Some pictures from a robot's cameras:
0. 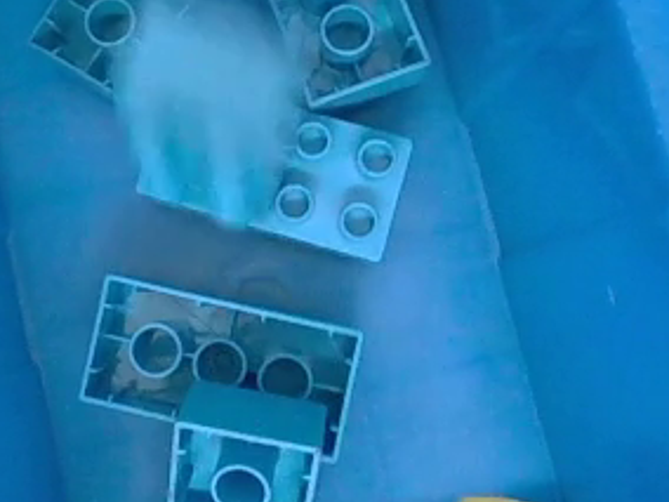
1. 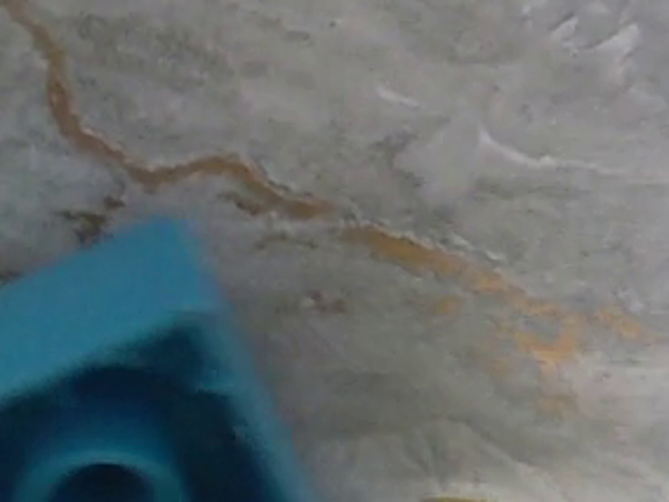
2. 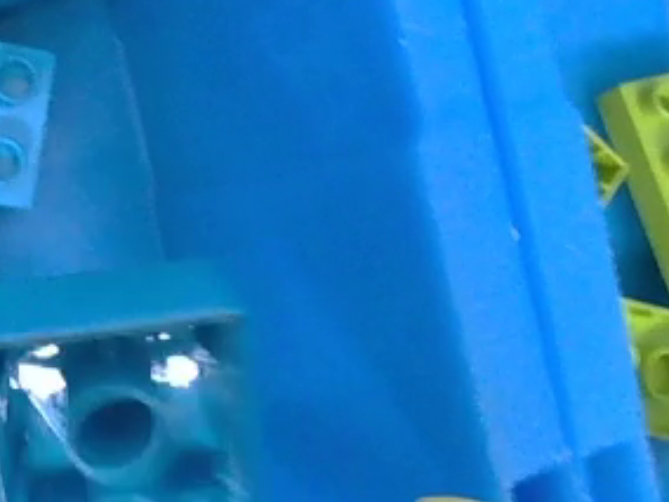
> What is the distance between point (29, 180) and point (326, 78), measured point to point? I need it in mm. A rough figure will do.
Roughly 78 millimetres.
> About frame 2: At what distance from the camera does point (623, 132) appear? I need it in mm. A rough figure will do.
It's about 246 millimetres away.
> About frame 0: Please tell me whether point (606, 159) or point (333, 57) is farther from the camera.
That would be point (333, 57).
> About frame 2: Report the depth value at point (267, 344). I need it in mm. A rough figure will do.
Around 163 millimetres.
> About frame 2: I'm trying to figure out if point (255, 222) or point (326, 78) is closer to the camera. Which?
Point (326, 78) is closer.
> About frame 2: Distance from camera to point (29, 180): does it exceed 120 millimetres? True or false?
True.
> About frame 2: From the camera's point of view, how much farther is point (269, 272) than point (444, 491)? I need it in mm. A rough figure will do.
Roughly 33 millimetres.
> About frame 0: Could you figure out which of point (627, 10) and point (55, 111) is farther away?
I'd go with point (55, 111).
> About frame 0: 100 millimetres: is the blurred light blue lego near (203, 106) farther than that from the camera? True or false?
True.
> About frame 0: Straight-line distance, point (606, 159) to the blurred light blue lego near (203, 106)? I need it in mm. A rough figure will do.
It's about 101 millimetres.
